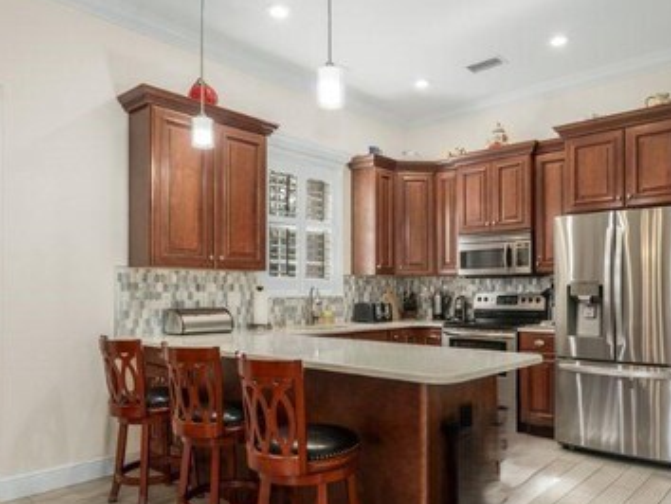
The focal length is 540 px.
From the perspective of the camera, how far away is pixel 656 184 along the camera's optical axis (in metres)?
3.81

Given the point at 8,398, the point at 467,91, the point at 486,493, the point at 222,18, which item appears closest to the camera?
the point at 486,493

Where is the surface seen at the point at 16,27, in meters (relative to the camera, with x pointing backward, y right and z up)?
(-3.79, -1.96, 1.39)

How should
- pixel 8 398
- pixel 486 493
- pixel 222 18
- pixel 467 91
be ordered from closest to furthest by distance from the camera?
pixel 486 493, pixel 8 398, pixel 222 18, pixel 467 91

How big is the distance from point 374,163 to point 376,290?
141 cm

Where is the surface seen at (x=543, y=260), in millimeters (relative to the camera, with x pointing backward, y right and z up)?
(-4824, 1981, -85)

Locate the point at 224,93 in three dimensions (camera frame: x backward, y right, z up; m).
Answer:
(-4.83, -0.89, 1.33)

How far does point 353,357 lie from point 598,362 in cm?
237

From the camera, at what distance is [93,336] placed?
156 inches

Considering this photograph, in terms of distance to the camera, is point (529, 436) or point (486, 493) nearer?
point (486, 493)

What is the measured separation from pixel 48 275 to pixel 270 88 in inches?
98.7

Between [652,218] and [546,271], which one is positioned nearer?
[652,218]

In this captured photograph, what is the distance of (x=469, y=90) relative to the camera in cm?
547

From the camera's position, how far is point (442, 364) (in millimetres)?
2191

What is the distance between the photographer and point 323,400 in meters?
2.69

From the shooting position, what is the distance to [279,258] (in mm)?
5281

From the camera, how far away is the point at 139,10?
4.26 m

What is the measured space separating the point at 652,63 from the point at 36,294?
201 inches

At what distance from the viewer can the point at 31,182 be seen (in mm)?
3769

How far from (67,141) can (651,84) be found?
15.2 feet

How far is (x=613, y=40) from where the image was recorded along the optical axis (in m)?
4.23

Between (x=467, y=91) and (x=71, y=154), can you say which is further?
(x=467, y=91)

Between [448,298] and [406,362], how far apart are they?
3780 mm
